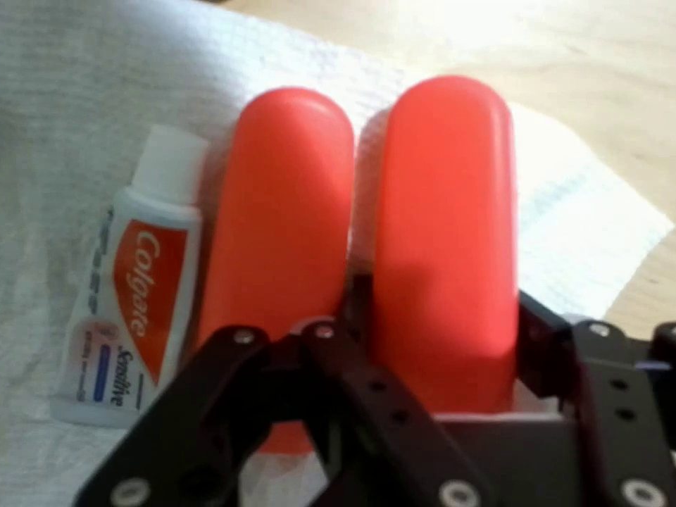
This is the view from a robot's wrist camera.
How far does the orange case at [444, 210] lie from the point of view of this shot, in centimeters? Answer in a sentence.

The camera sees the orange case at [444, 210] at a depth of 14.3 cm.

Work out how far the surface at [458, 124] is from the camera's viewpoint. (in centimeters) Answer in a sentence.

The camera sees the surface at [458, 124] at a depth of 14.6 cm.

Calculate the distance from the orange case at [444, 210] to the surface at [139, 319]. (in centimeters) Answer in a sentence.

In the real scene, the orange case at [444, 210] and the surface at [139, 319] are separated by 9.8 cm, point to point.

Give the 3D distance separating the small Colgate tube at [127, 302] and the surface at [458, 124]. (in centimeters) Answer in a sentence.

The distance separating the small Colgate tube at [127, 302] and the surface at [458, 124] is roughly 11.2 cm.

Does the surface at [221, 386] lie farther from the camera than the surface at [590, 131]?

nope

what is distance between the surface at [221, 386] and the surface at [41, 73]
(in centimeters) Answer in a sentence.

The distance of the surface at [221, 386] from the surface at [41, 73] is about 11.6 cm.

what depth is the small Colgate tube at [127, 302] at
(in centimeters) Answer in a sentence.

The small Colgate tube at [127, 302] has a depth from the camera of 15.9 cm.

